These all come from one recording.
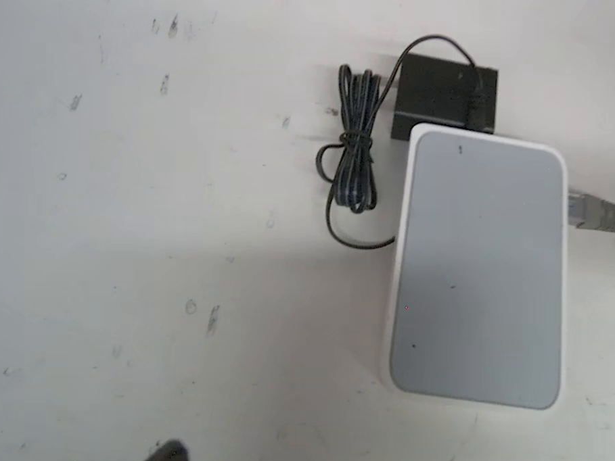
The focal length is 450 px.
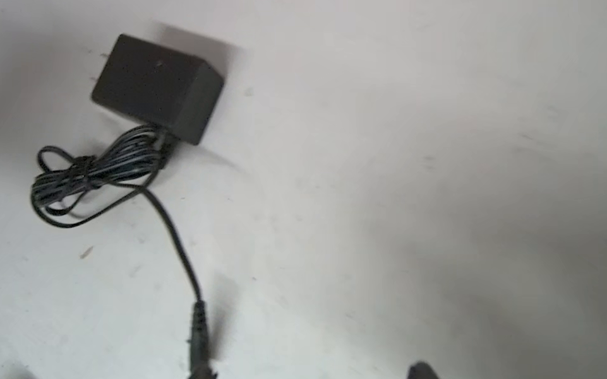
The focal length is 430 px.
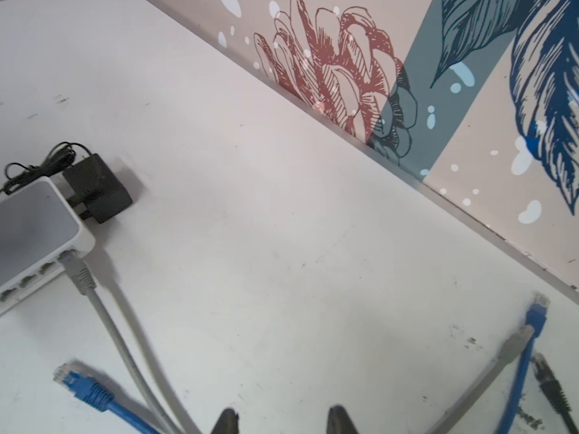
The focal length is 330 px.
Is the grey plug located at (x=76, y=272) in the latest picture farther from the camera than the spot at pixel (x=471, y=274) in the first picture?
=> yes
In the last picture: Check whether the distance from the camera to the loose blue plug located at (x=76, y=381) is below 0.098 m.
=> no
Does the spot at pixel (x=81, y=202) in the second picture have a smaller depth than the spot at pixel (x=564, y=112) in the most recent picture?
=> yes
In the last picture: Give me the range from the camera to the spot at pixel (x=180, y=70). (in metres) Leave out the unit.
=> 0.446
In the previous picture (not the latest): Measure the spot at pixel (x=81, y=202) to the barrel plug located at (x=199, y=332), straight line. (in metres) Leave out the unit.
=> 0.090
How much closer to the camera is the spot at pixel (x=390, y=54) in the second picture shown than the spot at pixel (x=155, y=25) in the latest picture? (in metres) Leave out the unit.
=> 0.309
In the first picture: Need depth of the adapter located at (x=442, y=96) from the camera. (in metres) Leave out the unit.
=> 0.204
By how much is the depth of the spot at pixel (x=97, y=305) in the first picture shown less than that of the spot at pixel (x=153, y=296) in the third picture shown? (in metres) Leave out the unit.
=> 0.057
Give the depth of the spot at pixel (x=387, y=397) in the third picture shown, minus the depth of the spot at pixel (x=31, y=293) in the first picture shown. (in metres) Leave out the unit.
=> 0.038
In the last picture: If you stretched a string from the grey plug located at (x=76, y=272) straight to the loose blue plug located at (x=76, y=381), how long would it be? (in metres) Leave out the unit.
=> 0.072
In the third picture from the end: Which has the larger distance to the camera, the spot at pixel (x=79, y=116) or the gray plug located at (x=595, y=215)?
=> spot at pixel (x=79, y=116)
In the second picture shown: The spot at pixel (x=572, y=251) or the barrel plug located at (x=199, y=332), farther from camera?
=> barrel plug located at (x=199, y=332)
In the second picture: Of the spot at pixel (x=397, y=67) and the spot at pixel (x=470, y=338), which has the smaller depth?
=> spot at pixel (x=470, y=338)
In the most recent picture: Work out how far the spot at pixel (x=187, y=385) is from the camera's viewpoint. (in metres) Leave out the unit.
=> 0.232
